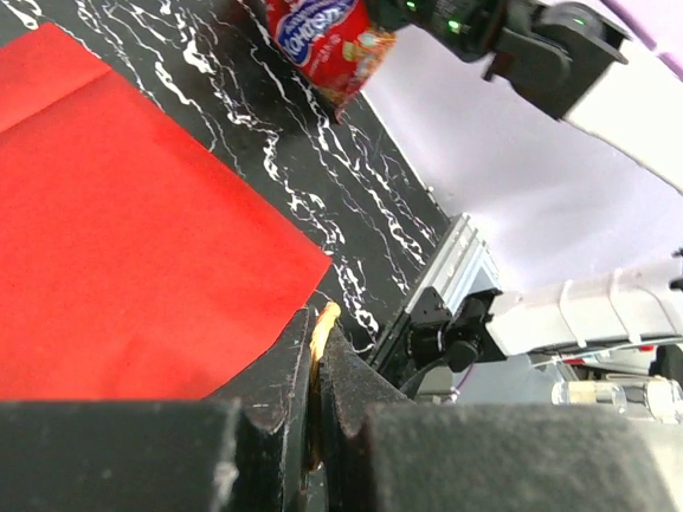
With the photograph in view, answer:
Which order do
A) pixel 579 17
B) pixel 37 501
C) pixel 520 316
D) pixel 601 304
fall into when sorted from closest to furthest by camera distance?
pixel 37 501 < pixel 579 17 < pixel 601 304 < pixel 520 316

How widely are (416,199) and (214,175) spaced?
36.7 centimetres

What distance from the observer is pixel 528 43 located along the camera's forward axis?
338 millimetres

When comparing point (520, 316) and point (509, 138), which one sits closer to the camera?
point (520, 316)

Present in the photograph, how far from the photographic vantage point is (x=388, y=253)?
2.226 ft

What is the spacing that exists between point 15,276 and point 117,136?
159mm

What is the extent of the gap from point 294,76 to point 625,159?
46.7cm

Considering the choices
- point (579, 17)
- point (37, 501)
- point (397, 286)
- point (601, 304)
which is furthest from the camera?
point (397, 286)

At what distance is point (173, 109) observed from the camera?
0.490 m

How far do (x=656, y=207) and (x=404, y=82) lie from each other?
0.407 m

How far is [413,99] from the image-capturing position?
73.9cm

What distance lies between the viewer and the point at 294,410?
0.075 m

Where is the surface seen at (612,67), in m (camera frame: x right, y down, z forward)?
(0.190, -0.132, 0.334)

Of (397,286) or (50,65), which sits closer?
(50,65)

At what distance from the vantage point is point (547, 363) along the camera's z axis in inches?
36.53

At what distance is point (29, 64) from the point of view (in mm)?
391

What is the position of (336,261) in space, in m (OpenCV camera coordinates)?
(-0.007, 0.008, 0.603)

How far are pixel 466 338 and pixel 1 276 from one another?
0.487 meters

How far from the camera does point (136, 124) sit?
44.7 cm

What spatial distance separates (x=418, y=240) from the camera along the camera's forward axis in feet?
2.410

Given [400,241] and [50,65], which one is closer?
[50,65]

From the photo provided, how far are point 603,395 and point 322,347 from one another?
0.951 metres

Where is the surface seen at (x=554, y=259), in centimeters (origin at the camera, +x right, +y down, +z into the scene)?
(36.5, 0.6, 81.2)
